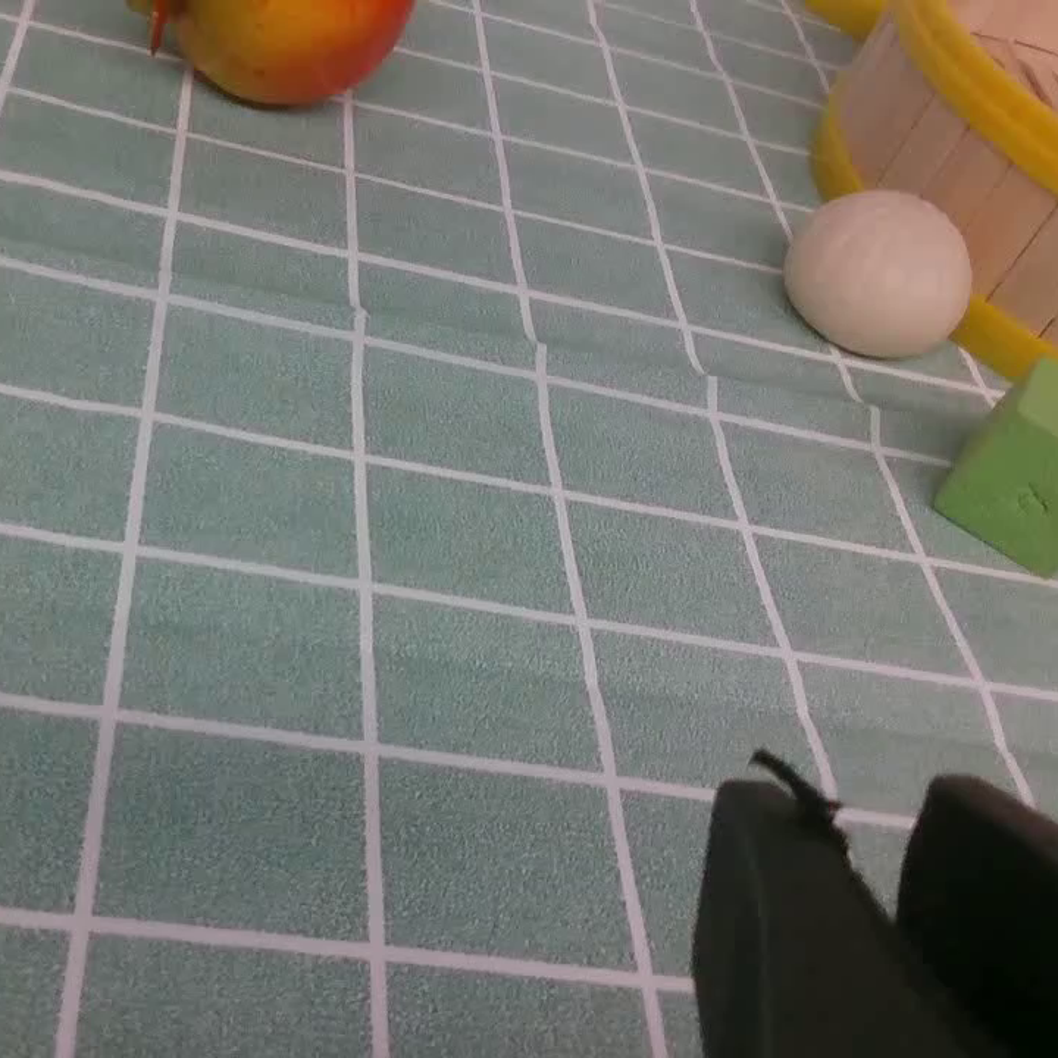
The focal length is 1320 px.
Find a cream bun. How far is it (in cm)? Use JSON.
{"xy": [877, 274], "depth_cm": 37.2}
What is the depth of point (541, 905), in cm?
23.0
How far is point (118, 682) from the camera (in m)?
0.24
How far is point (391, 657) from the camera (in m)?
0.26
